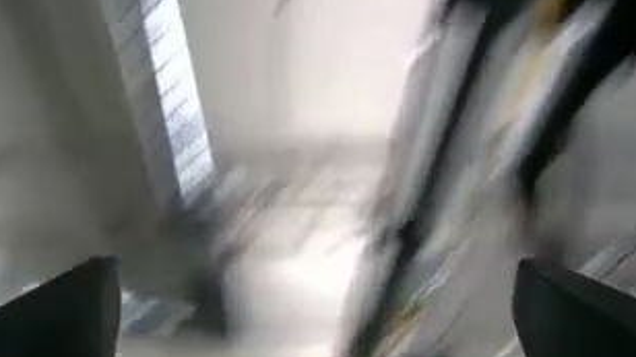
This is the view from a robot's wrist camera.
(1) What's the camera depth reading for the spot at pixel 221,155? Tell me briefly.
Solution: The spot at pixel 221,155 appears at a camera distance of 131.5 cm.
(2) Compute the depth of the spot at pixel 116,62 in camera coordinates. Tell me briefly.
Solution: The distance between the lens and the spot at pixel 116,62 is 111.9 cm.
(3) What's the camera depth reading for the spot at pixel 389,75? Tell me briefly.
Solution: The spot at pixel 389,75 sits 115.9 cm from the camera.
(4) From the camera, how far is the spot at pixel 232,58? Tell me briefly.
Solution: The estimated depth of the spot at pixel 232,58 from the camera is 112.0 cm.
(5) How far away does the spot at pixel 48,42 sit from the point where this was shot? Tell me briefly.
Solution: The camera sees the spot at pixel 48,42 at a depth of 107.5 cm.
